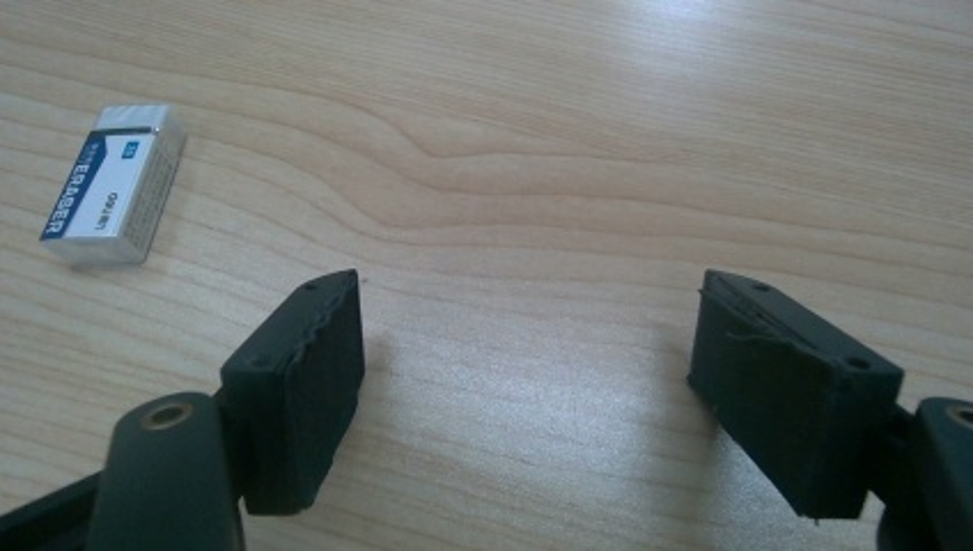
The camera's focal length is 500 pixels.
1. what length is the eraser
A. 1.5 centimeters
B. 4.6 centimeters
C. 2.6 centimeters
D. 0.8 centimeters
B
2. Could you estimate how far the eraser is from the camera?
A. 11.6 centimeters
B. 22.0 centimeters
C. 41.6 centimeters
A
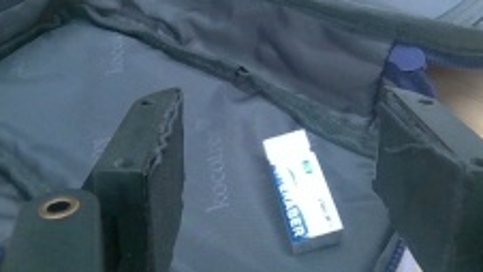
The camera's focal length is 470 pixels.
3. Could you estimate how far the eraser is from the camera?
A. 16.4 centimeters
B. 44.1 centimeters
C. 10.0 centimeters
D. 26.9 centimeters
A
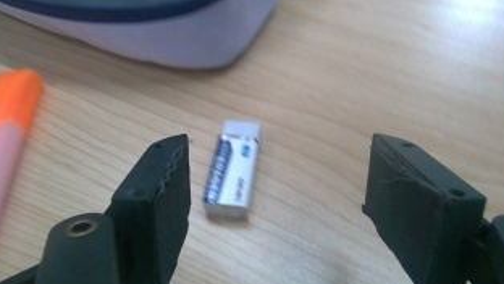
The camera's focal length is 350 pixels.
4. Could you estimate how far the eraser is from the camera?
A. 8.5 centimeters
B. 14.5 centimeters
C. 24.8 centimeters
D. 42.5 centimeters
B
